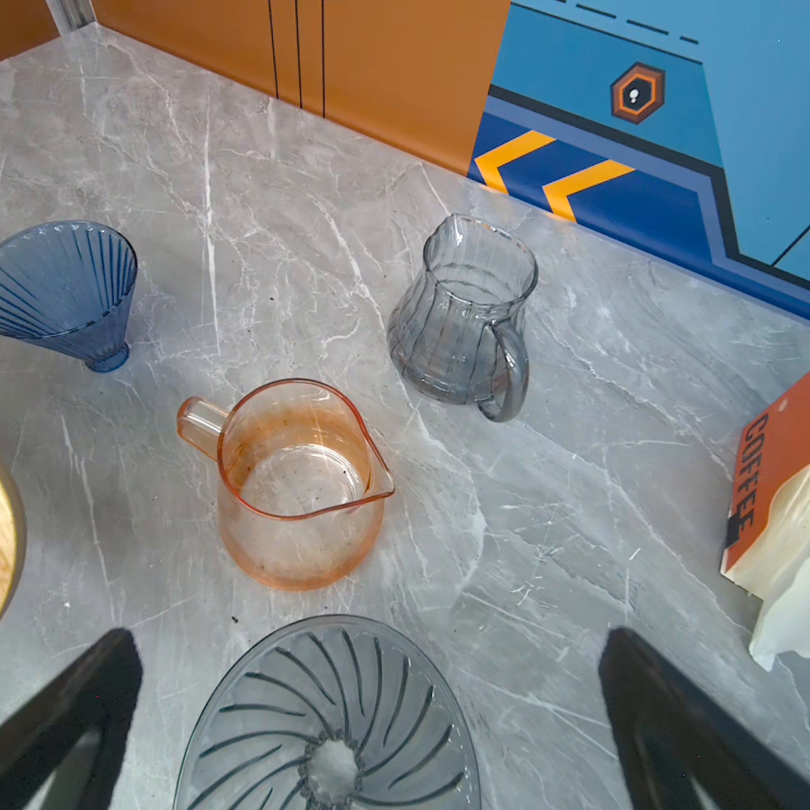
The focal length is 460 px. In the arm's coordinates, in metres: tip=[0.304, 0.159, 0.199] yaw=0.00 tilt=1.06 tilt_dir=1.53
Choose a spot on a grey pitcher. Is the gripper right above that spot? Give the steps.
Grey pitcher: pixel (457, 344)
Where the gripper would land: (352, 688)
Gap right in the image ≈ 0.067 m
Gap up in the image ≈ 0.186 m
Image right, in the arm's axes = (cos(yaw), sin(yaw)) = (cos(0.00), sin(0.00)) = (1.000, 0.000)
Image up, in the arm's axes = (-sin(yaw), cos(yaw)) = (0.000, 1.000)
Move = gap right · image right + gap up · image up = 0.067 · (1.000, 0.000) + 0.186 · (0.000, 1.000) = (0.067, 0.186) m
Goal = tip + move = (0.304, 0.159) + (0.067, 0.186) = (0.371, 0.345) m
Length of the move = √(0.067² + 0.186²) = 0.198 m
Lined up (within 0.02 m)? 0.198 ≥ 0.02, so no
